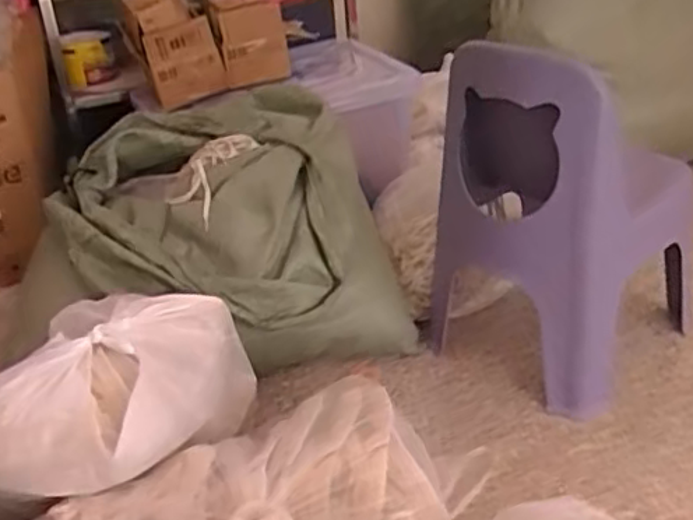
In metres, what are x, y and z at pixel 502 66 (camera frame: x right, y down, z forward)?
(0.211, -0.262, 1.050)

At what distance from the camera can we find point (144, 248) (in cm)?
129.8

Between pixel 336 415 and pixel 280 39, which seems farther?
pixel 280 39

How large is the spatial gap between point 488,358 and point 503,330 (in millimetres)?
89

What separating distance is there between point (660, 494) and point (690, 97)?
3.187ft

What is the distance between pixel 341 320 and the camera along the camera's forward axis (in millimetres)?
1332

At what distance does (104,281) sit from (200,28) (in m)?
0.518

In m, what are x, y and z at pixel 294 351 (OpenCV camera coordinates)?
(-0.091, 0.158, 1.358)

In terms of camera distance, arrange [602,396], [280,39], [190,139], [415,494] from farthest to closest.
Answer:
[280,39]
[190,139]
[602,396]
[415,494]

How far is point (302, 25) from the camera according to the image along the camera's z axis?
1.670 metres

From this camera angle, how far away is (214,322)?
1.026 metres

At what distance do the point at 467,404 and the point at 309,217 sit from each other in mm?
407

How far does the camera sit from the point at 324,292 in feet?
4.181

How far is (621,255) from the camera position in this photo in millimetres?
1154

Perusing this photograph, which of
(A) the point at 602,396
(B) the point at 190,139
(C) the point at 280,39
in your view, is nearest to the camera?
(A) the point at 602,396

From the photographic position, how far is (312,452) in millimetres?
899

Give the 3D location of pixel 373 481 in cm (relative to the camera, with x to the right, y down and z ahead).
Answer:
(3.0, 24.3, 86.5)

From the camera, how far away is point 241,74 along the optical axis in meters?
1.550

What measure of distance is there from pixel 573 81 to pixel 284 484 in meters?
0.616

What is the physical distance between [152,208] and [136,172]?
0.139 m

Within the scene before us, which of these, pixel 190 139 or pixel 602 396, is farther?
pixel 190 139

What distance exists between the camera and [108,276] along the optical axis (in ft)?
4.314

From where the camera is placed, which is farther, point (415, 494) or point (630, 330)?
point (630, 330)
